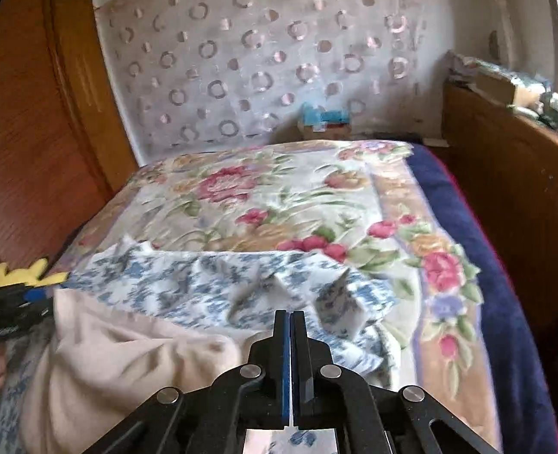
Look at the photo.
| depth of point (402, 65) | 135.4 cm |
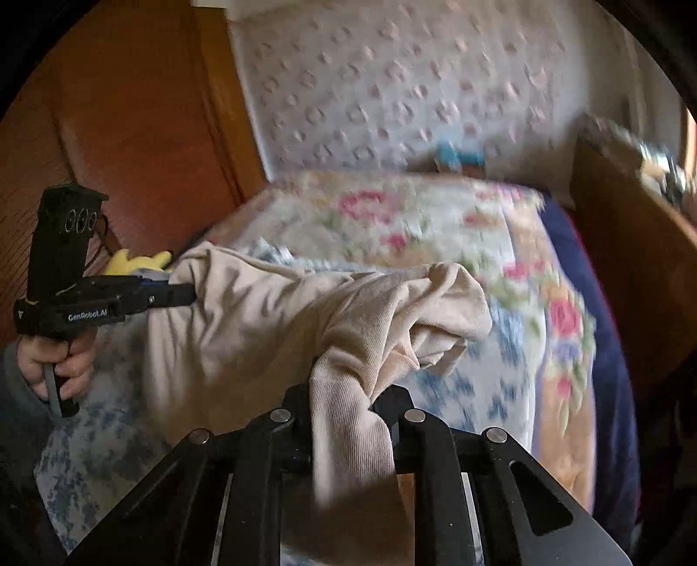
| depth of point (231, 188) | 121.2 cm |
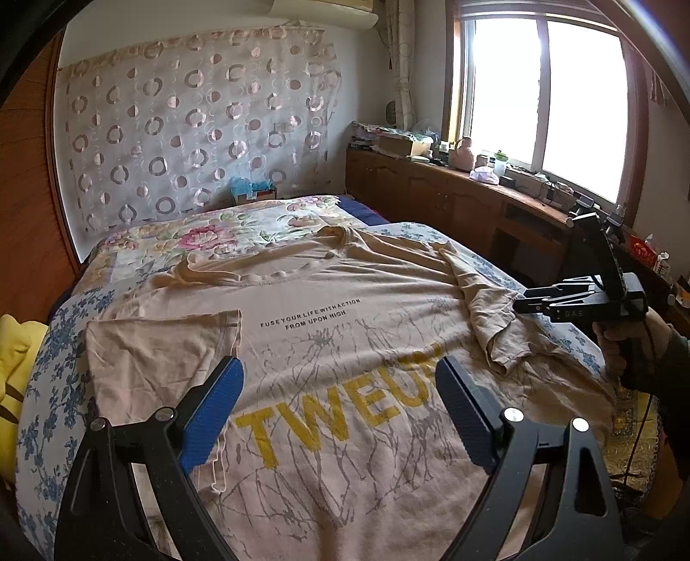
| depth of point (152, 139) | 128.9 cm |
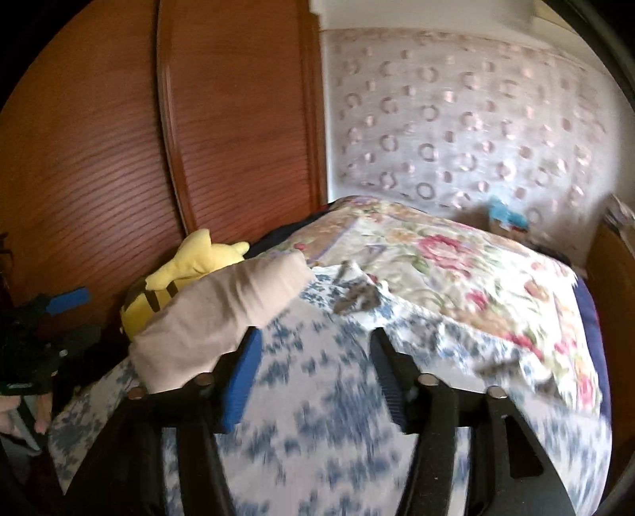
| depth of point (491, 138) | 118.1 cm |
